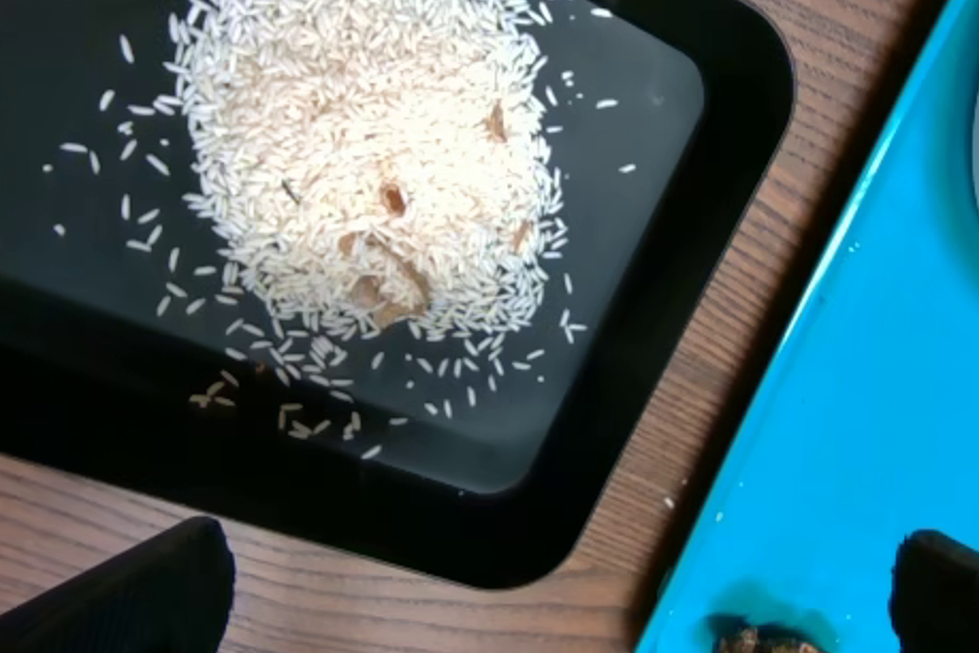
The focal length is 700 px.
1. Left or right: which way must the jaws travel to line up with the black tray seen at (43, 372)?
Left.
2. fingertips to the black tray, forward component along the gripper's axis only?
~10.6 cm.
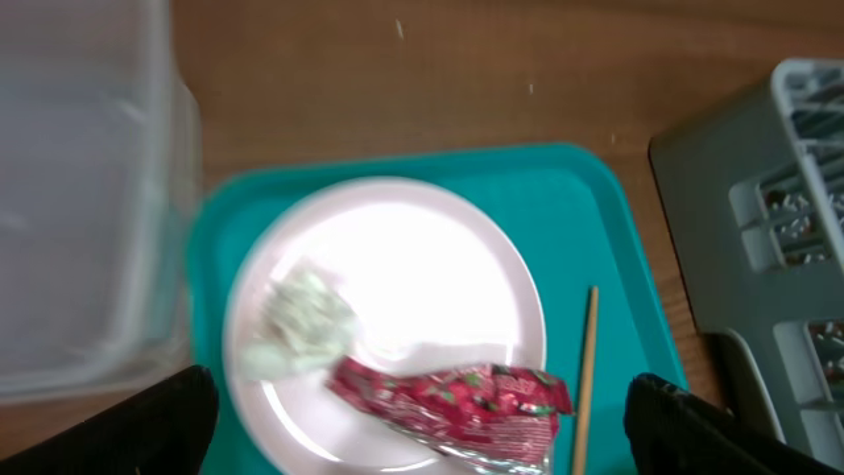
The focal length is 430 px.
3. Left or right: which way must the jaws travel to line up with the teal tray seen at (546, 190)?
Right.
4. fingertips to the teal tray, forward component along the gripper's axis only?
~23.8 cm.
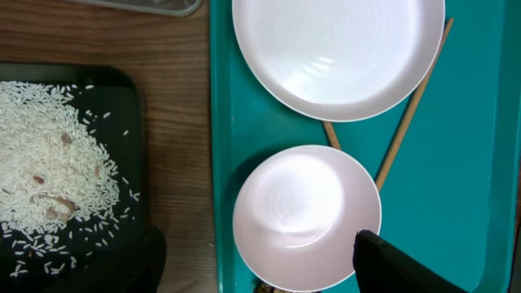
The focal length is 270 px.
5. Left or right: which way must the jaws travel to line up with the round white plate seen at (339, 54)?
Right.
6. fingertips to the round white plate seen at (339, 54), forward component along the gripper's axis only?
~18.2 cm.
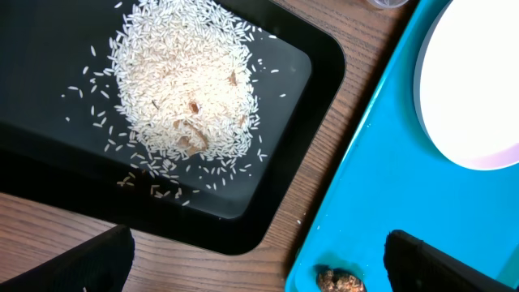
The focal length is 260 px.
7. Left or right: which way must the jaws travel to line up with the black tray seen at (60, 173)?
Left.
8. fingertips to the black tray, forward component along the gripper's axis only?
~10.5 cm.
